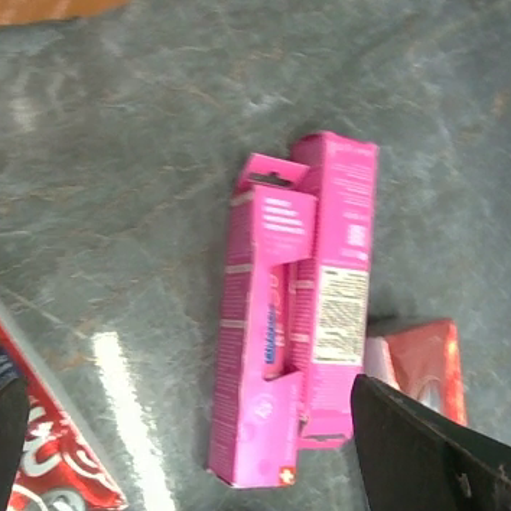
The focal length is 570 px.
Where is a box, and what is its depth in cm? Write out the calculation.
Position in the image: (270, 225)
Endpoints: (250, 486), (274, 160)
Apparent size = √((274 − 250)² + (486 − 160)²) = 327 px
Real size ≈ 17.7 cm
Depth = focal length × real size / apparent size = 570 × 17.7 / 327 = 30.9 cm
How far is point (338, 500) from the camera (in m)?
0.361
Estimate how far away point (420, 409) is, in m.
0.117
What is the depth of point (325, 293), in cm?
31.3
